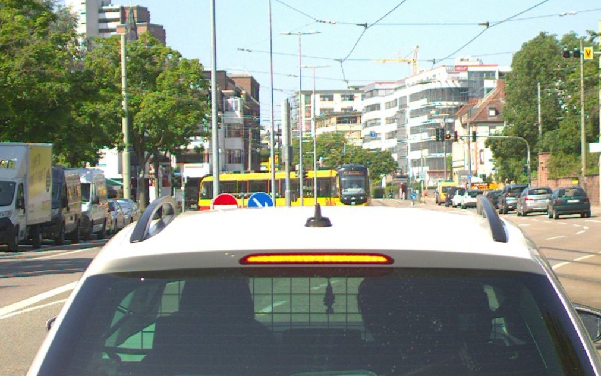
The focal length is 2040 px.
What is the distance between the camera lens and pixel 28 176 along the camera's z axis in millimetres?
59072

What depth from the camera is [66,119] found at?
74.8 meters

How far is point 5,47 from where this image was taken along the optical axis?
64.8m

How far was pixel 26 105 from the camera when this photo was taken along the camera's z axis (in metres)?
65.0

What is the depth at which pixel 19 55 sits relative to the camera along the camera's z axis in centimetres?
6631

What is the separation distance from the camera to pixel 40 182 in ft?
194

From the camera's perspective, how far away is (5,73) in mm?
65272

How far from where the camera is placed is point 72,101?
74994mm

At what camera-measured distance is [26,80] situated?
64.8m
